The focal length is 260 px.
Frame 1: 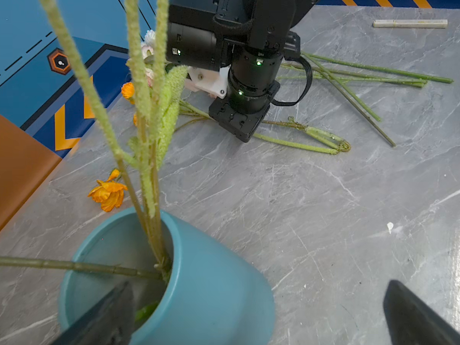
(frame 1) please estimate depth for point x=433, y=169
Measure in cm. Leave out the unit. 32.2
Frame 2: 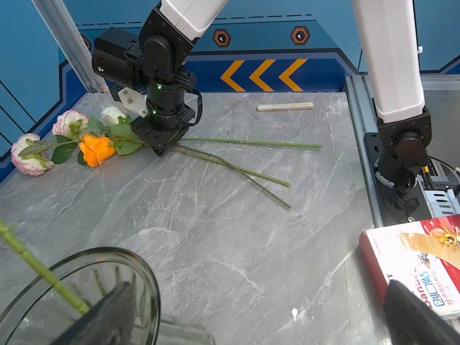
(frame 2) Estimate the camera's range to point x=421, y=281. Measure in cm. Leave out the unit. 28.9
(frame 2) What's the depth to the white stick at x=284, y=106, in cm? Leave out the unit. 58.7
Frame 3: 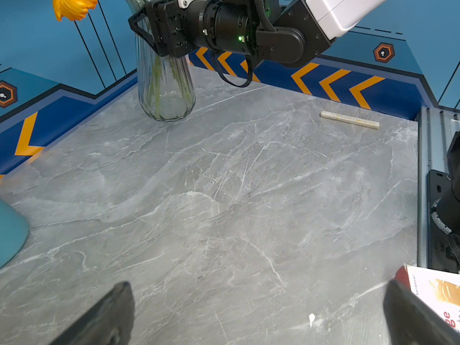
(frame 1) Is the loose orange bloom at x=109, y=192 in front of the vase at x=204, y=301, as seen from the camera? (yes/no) No.
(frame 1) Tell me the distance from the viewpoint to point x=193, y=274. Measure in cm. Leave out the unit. 14.8
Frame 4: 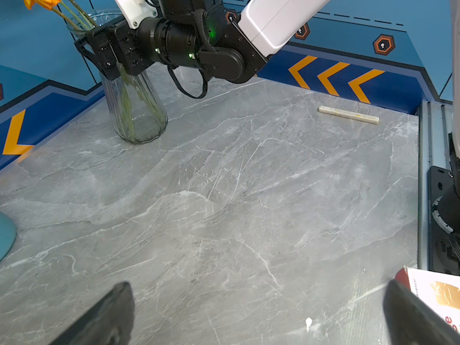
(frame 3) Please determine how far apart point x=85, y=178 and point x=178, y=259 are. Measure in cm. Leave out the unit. 25.2
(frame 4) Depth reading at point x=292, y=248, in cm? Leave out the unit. 38.0
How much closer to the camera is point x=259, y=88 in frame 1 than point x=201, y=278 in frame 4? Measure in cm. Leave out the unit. 7.5
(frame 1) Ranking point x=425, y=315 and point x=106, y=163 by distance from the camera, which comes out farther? point x=106, y=163
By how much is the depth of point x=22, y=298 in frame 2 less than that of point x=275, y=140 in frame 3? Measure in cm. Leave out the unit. 35.4
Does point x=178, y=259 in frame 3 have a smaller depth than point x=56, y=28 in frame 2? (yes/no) Yes.
